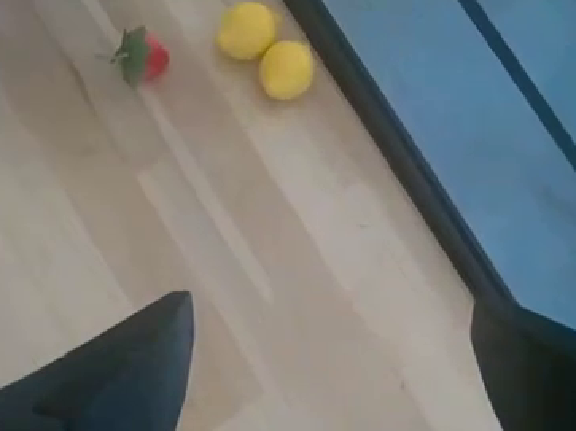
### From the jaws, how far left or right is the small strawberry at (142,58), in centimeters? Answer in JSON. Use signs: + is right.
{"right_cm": -11.5}

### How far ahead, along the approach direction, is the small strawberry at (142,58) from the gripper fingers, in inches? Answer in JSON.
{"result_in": 12.0}

